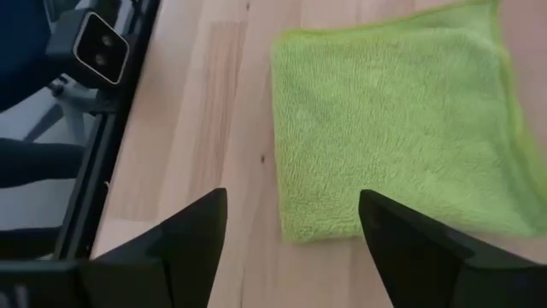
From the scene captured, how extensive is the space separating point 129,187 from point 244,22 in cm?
17.0

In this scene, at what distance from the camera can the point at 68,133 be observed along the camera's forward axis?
102.6 cm

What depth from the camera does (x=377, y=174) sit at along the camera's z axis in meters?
0.186

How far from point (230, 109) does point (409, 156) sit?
136 mm

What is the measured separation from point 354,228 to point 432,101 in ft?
0.334

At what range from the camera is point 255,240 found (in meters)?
0.189

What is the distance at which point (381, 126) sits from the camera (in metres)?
0.195

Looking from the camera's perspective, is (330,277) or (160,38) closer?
(330,277)

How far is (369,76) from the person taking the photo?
0.676 ft

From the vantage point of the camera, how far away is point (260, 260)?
185 mm

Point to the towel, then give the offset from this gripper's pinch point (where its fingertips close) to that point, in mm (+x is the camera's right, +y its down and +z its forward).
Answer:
(393, 128), offset (72, -36, 84)

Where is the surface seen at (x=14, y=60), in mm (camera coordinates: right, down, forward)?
(-700, -253, 739)

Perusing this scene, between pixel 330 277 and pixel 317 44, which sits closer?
pixel 330 277

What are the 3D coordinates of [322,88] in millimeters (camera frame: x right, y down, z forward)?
(36, -49, 208)

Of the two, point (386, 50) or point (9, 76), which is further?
point (9, 76)

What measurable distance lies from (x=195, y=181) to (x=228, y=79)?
8.8cm

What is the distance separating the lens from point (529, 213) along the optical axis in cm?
15.8

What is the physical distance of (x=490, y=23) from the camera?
18.8 centimetres
